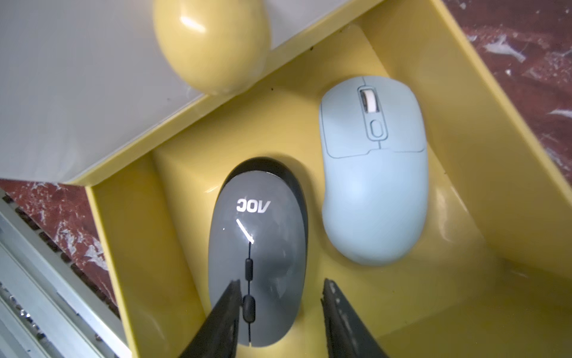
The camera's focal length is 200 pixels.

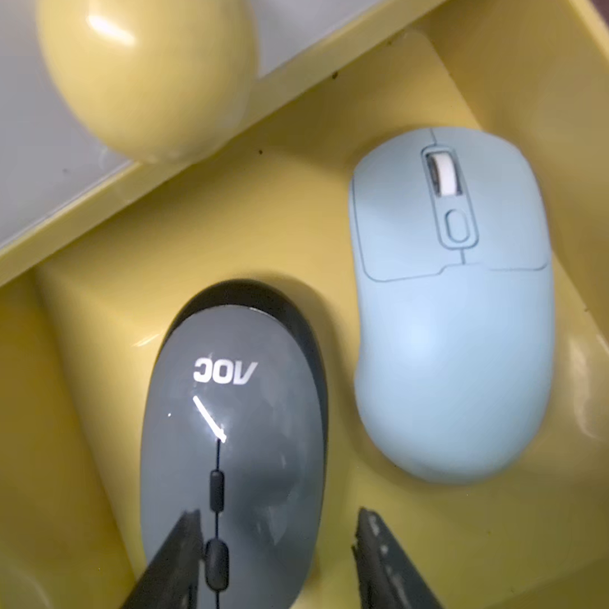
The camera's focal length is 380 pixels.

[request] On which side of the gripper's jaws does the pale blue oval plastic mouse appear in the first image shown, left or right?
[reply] right
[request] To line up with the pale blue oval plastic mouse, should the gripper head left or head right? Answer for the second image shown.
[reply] right
